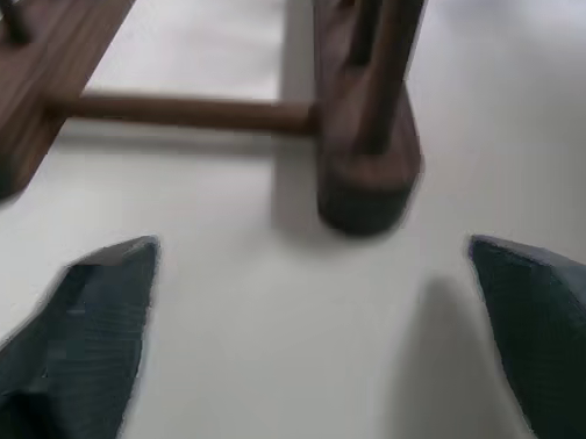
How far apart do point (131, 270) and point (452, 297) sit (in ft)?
0.235

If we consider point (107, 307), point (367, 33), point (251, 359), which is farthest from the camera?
point (367, 33)

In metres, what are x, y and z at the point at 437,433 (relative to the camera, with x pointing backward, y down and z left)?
(-0.087, 0.040, -0.027)

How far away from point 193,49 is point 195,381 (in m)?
0.128

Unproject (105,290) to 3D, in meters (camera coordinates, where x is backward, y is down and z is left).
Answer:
(-0.074, 0.012, 0.031)

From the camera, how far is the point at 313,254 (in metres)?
0.113

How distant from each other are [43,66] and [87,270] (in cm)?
7.7

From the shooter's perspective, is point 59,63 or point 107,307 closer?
point 107,307

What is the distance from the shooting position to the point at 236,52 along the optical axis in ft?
0.561

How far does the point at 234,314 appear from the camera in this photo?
0.101m

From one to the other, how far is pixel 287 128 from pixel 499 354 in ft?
0.243

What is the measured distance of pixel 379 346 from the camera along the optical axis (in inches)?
3.91

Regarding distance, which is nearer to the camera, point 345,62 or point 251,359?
point 251,359

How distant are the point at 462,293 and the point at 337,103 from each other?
5.5 centimetres

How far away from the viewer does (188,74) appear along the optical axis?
0.159 m

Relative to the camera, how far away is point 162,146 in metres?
0.131

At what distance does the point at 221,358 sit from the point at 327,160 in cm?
5.0

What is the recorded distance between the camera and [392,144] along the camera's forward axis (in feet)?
0.353

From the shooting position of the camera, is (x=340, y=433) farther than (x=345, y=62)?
No

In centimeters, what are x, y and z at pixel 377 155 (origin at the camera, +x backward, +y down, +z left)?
(-10.5, -1.5, -1.9)

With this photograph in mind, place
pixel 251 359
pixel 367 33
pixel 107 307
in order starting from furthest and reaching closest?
pixel 367 33, pixel 251 359, pixel 107 307

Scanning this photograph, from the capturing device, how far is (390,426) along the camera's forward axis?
0.289ft

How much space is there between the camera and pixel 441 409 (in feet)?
0.297
